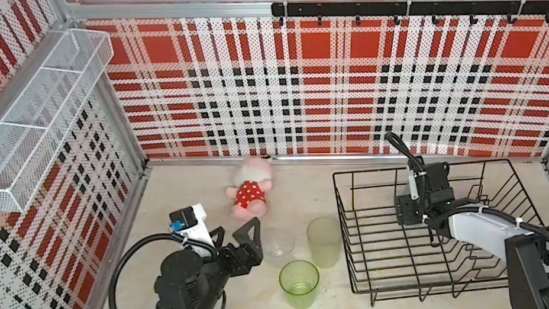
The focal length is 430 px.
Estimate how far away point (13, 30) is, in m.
0.789
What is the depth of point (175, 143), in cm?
124.5
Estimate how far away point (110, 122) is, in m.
1.115
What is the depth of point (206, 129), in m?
1.209
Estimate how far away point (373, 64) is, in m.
1.063
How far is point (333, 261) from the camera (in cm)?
101.1
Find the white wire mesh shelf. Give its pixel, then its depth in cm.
(7, 170), 70.3 cm
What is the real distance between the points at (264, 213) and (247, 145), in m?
0.278
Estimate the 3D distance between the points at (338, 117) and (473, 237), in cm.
60.4
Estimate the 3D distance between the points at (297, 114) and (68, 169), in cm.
56.5
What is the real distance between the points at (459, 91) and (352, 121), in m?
0.293
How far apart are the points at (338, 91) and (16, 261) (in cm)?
79.0
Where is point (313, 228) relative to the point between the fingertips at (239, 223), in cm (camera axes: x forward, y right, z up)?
16.3, 13.0, -2.0
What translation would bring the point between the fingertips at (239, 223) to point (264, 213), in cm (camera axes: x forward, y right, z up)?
29.2, 0.4, 0.9
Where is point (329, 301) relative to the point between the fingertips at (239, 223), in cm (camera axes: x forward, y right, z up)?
17.4, 16.5, -18.2
